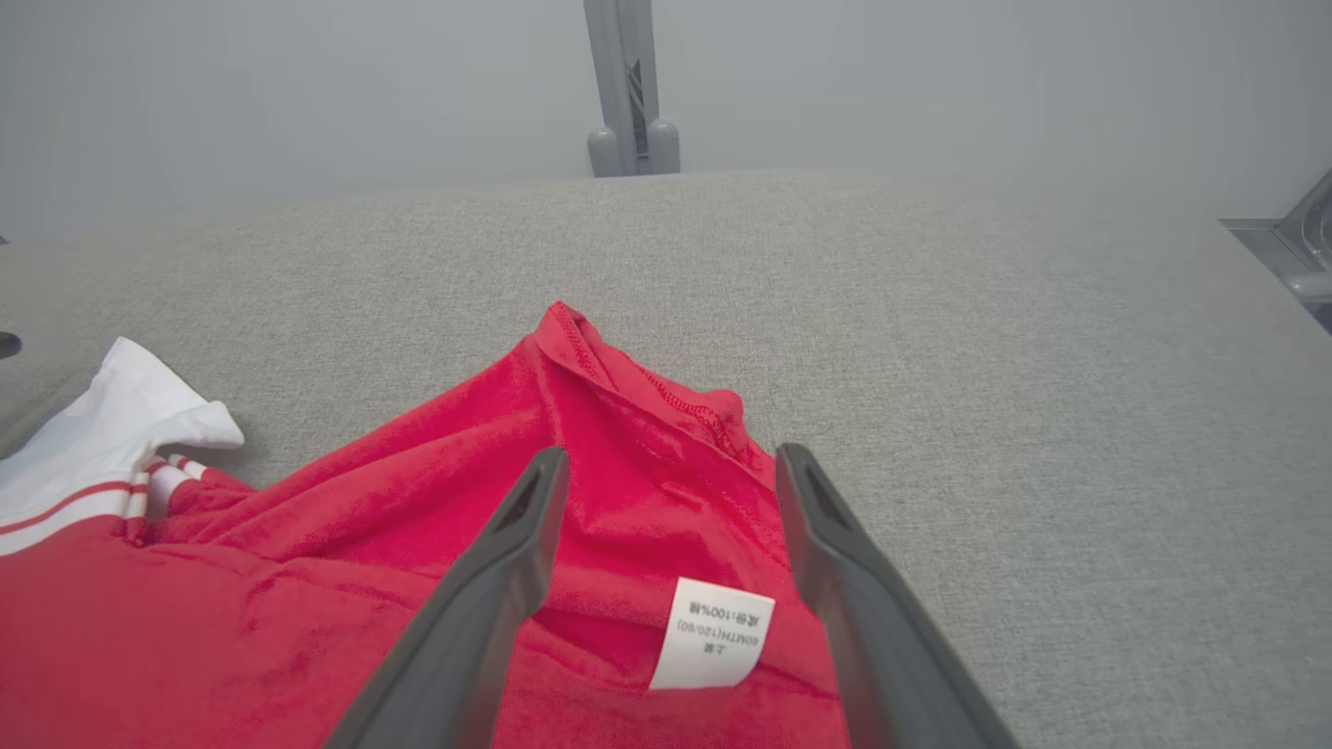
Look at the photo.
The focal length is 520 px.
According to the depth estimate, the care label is 13 cm from the camera.
